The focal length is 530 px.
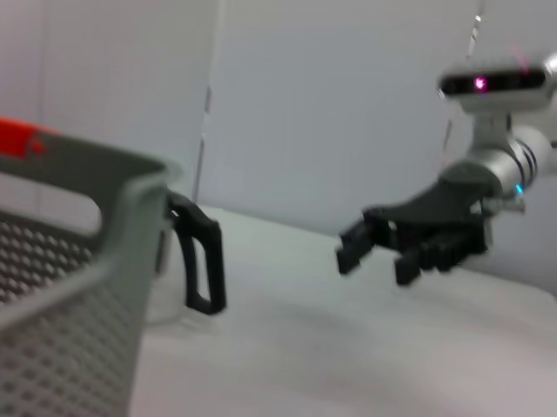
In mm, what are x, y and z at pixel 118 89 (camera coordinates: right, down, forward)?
(-188, -151, 650)

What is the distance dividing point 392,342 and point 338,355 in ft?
0.244

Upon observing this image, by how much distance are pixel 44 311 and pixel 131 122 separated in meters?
0.511

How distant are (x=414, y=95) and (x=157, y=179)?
24.17 inches

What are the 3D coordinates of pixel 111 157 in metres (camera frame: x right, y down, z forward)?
(-0.100, -0.034, 0.330)

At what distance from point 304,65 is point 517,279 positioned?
475mm

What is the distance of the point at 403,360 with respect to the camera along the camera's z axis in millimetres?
519

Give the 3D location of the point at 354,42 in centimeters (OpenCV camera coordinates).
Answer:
(12.2, -25.6, 79.8)

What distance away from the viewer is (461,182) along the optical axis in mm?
458

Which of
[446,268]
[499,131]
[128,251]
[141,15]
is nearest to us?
[128,251]

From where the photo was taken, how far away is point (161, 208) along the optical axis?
0.288m

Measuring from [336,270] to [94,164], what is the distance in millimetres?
451

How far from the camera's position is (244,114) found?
869 mm

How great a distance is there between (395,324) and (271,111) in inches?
16.36

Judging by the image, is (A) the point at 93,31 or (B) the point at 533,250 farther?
(B) the point at 533,250

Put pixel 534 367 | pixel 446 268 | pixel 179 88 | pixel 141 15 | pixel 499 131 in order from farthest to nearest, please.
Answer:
1. pixel 179 88
2. pixel 141 15
3. pixel 534 367
4. pixel 499 131
5. pixel 446 268

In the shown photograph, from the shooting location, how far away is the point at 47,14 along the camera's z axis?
1.683ft

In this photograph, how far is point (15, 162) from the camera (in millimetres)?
363

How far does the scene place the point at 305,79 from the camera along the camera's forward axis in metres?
0.830

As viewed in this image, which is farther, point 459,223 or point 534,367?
point 534,367

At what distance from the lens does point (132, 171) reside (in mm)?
324

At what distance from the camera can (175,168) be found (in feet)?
0.983

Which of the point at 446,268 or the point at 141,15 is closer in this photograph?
the point at 446,268
